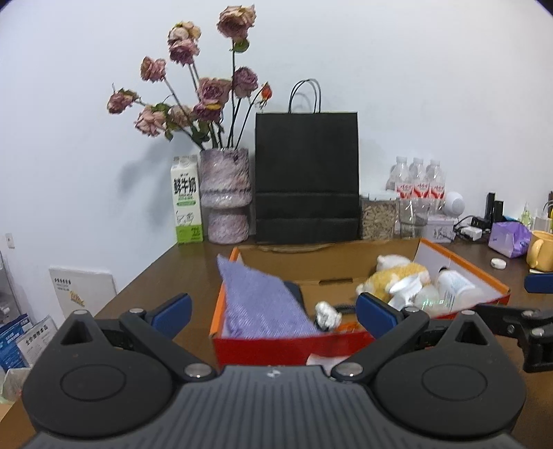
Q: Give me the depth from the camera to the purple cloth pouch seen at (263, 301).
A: The depth is 0.278 m.
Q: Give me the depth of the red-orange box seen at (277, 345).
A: The depth is 0.187 m.
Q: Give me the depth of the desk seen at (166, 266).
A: The depth is 0.518 m.
